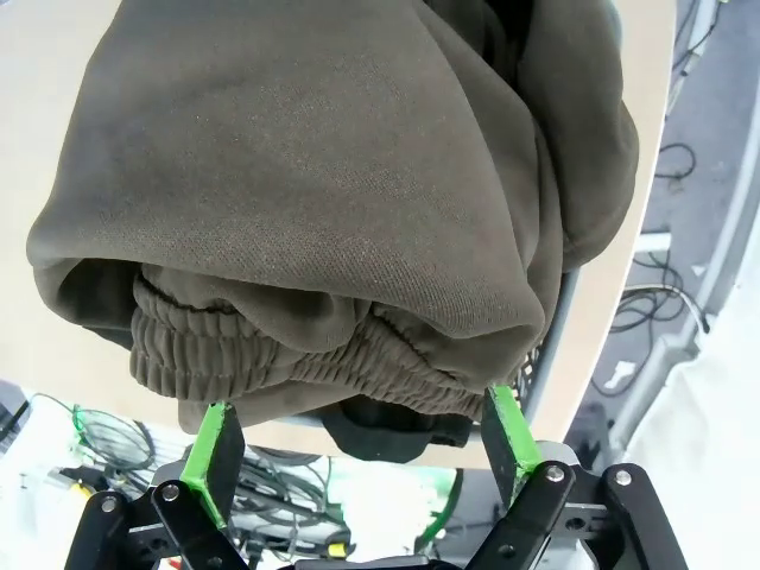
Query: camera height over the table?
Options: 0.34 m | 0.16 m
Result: 0.34 m
